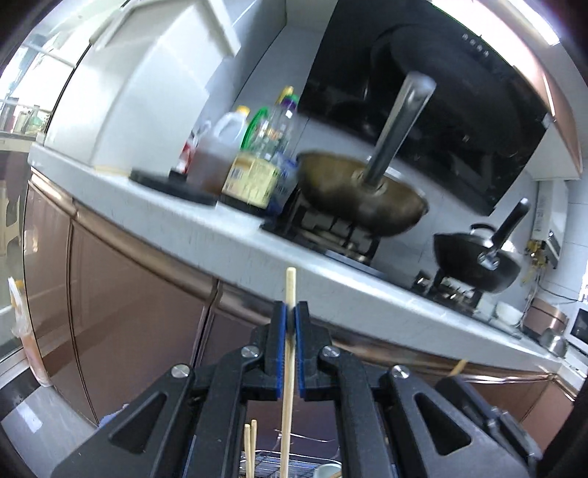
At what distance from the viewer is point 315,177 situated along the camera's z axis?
0.423 metres

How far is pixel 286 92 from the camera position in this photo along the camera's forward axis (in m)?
0.479

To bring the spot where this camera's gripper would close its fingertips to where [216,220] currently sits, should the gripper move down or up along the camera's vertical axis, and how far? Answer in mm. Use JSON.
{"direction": "up", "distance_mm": 63}

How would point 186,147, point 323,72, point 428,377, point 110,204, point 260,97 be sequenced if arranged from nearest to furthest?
1. point 110,204
2. point 428,377
3. point 186,147
4. point 323,72
5. point 260,97

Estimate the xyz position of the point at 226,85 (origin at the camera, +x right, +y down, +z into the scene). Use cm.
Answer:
(-21.3, -53.2, 57.7)

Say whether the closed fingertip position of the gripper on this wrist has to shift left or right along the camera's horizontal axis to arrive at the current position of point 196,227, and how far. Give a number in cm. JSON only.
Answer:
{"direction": "left", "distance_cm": 8.9}

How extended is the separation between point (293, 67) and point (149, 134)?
697 millimetres

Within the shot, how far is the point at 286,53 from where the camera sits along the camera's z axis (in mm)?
666

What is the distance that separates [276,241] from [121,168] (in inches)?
10.50

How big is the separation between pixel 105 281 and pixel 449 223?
104.4 centimetres

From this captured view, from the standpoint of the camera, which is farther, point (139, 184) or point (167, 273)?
point (139, 184)

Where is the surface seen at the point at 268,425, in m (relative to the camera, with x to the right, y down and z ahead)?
(-0.032, 0.247, 0.240)

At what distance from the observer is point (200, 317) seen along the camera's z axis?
220mm

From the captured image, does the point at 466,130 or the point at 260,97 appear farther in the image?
the point at 260,97

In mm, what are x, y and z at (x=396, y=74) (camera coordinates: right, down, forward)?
(313, -514, 467)

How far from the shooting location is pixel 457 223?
748 mm

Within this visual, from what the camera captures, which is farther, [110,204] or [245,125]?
[245,125]

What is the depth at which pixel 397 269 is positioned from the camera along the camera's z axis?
0.786m

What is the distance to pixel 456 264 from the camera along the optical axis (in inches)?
18.62

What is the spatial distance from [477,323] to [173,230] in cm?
44.9

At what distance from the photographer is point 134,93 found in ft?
0.663

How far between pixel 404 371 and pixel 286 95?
53.0cm

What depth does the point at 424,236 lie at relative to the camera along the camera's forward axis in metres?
0.762

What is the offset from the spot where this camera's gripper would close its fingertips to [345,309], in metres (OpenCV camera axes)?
(0.052, 0.024, 0.073)

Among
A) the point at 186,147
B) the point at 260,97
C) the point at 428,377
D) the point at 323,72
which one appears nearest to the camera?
the point at 428,377

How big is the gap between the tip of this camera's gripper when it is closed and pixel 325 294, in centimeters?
7.9

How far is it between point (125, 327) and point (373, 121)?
830 mm
